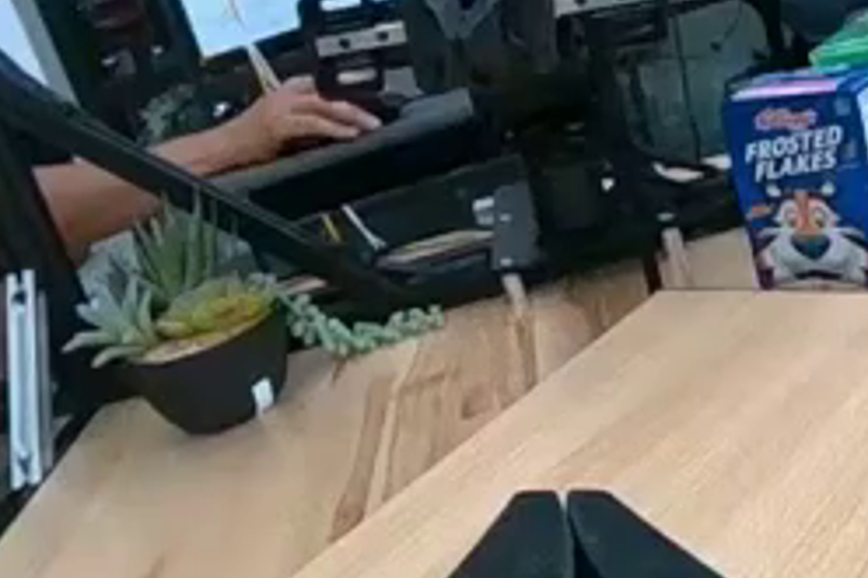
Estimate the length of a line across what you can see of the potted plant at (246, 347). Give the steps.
True size ≈ 10.0 cm
Opposite edges: (212, 433), (273, 281)
Apparent size = sqrt((273 - 212)^2 + (433 - 281)^2) = 164 px
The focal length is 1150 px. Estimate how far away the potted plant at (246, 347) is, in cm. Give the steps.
Depth = focal length * true size / apparent size = 1150 * 10.0 / 164 = 70.1 cm
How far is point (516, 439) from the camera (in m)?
0.46
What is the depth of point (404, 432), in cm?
61.0
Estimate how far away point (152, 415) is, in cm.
75.2
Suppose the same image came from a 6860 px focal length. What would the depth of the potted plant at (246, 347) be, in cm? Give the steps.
Depth = focal length * true size / apparent size = 6860 * 10.0 / 164 = 418.3 cm
